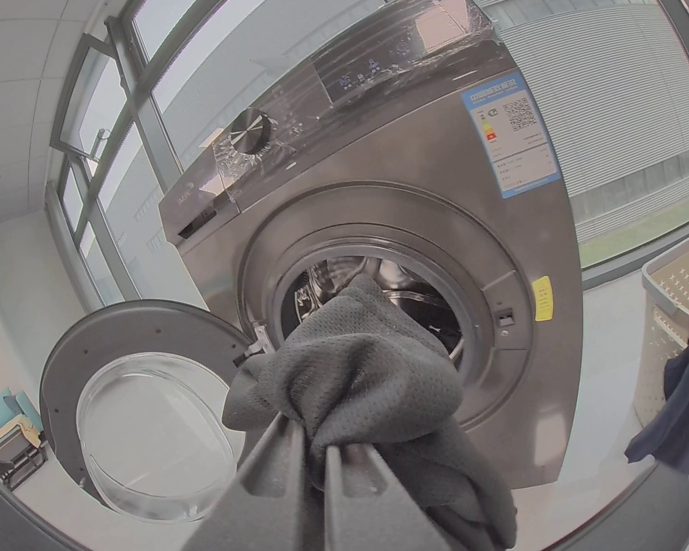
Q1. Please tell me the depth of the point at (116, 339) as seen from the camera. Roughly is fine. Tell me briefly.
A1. It's roughly 28 centimetres from the lens.

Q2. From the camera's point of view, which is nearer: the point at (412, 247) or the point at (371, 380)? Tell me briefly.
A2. It looks like the point at (371, 380) is nearer.

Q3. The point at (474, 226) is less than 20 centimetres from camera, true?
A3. No.

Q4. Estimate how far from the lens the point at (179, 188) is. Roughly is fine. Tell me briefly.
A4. Around 36 centimetres.

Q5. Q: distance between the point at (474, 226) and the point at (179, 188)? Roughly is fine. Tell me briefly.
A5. Roughly 44 centimetres.

